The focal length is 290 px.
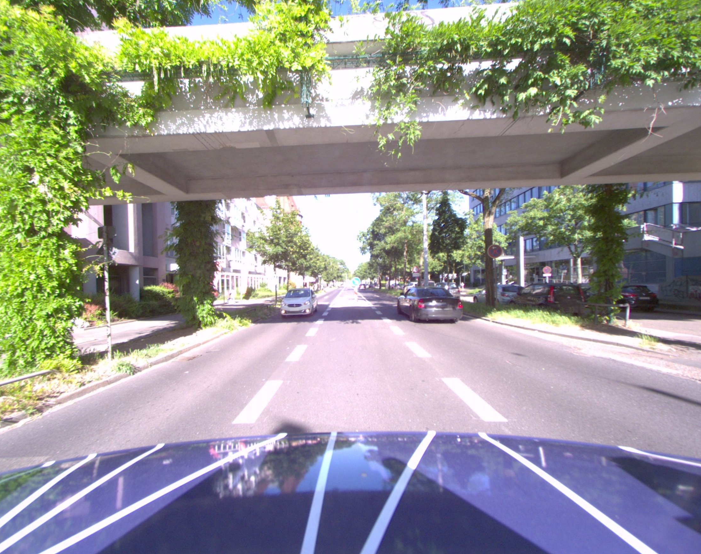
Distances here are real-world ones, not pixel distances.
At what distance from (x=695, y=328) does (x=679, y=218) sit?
23025 mm

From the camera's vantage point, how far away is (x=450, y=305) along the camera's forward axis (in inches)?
404

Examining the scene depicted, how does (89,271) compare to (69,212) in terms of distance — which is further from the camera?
(89,271)

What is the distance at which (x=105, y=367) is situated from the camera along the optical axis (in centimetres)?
550

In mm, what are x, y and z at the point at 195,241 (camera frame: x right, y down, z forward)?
(-5464, -1257, 9884)

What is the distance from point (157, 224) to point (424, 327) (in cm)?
1929

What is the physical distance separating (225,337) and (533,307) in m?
13.1

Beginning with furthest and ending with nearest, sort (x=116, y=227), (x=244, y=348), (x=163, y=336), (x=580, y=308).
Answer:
(x=116, y=227) → (x=580, y=308) → (x=163, y=336) → (x=244, y=348)

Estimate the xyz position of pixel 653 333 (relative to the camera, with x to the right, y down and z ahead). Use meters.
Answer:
(9.79, 1.87, 9.92)

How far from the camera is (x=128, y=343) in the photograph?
8.15m

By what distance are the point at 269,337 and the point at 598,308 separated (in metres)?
10.9

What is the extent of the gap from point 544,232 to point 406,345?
89.5 feet

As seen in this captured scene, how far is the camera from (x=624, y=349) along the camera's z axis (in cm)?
744

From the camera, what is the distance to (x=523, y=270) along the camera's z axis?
42698mm

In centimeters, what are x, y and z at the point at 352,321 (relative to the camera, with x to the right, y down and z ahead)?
(3, 201, 1300)

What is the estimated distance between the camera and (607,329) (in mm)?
10007

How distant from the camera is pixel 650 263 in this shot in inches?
1125

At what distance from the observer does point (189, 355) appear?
7559mm

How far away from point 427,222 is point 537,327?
19.7 metres

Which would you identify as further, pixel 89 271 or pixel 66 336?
pixel 89 271

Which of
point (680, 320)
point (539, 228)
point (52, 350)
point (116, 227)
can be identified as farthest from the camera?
point (539, 228)

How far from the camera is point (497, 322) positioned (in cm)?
1156

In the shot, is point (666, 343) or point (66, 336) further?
point (666, 343)
